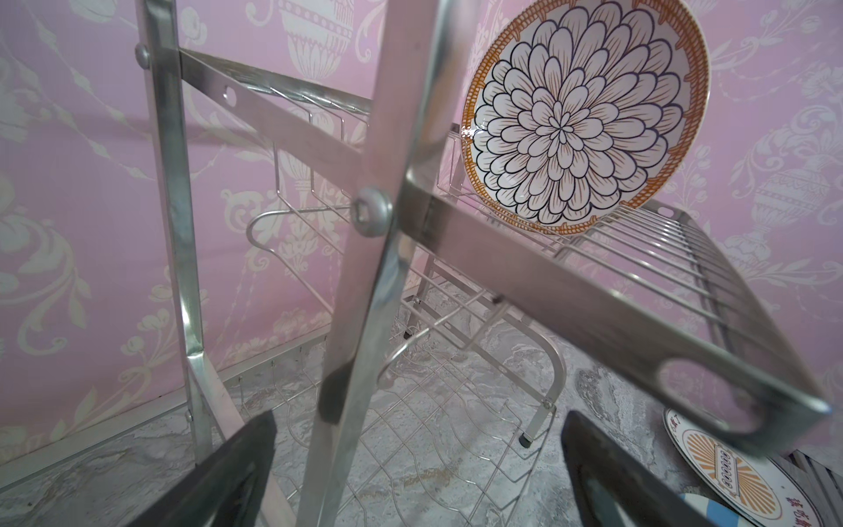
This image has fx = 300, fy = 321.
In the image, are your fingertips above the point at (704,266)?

No

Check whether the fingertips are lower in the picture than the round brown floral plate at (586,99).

Yes

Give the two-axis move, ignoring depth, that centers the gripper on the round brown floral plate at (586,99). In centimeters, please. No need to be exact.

Right by 16 centimeters, up by 9 centimeters

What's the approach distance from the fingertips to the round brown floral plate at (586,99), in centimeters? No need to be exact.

25 centimeters

